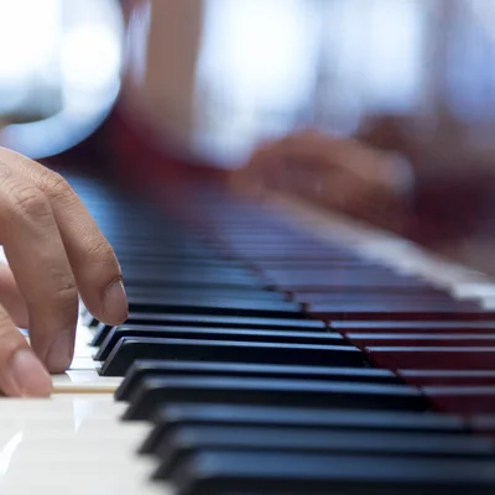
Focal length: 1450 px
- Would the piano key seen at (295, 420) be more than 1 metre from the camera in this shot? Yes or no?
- no
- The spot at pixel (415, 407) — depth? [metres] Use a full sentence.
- From where the picture was taken, the spot at pixel (415, 407) is about 0.45 metres away.
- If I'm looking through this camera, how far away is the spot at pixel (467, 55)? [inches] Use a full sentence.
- The depth of the spot at pixel (467, 55) is 24 inches.
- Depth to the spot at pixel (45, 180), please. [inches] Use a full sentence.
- From the lens, the spot at pixel (45, 180) is about 20 inches away.
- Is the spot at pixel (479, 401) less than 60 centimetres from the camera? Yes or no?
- yes
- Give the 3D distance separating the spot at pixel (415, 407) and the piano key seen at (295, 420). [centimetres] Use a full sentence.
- The distance separating the spot at pixel (415, 407) and the piano key seen at (295, 420) is roughly 5 centimetres.
